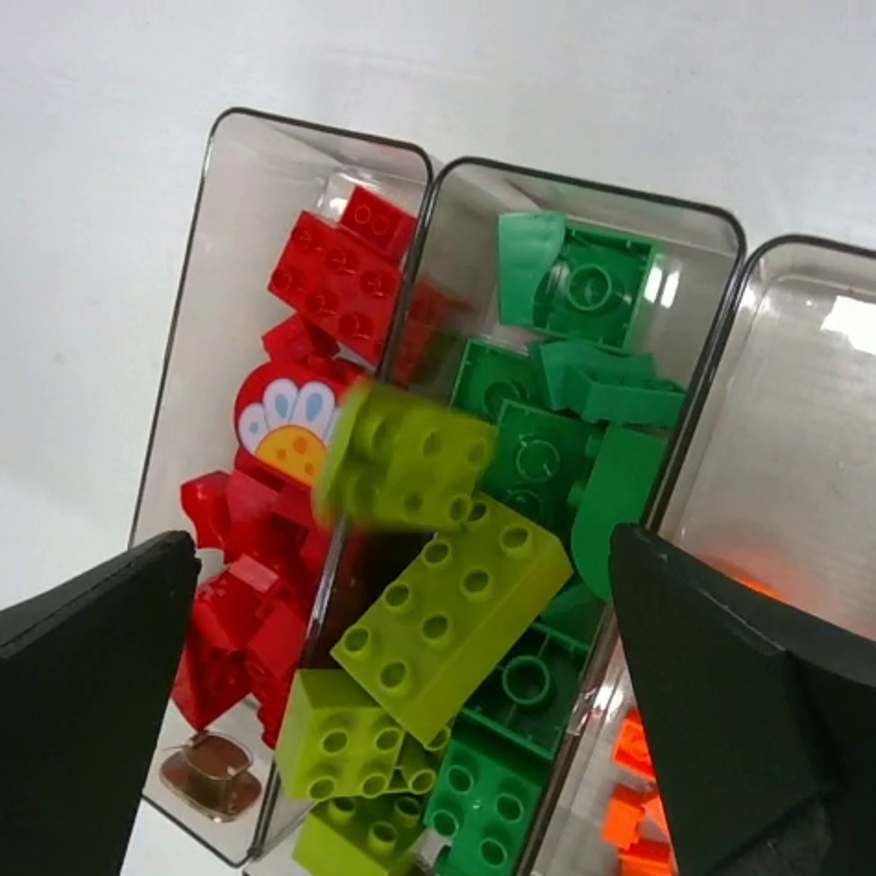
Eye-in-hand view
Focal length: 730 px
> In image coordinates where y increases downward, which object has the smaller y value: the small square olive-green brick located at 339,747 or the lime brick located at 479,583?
the lime brick
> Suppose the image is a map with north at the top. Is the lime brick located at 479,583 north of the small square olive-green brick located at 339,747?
yes
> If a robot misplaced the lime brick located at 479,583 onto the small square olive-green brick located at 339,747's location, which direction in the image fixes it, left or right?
right
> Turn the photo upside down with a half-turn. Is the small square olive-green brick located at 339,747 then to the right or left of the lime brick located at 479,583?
right
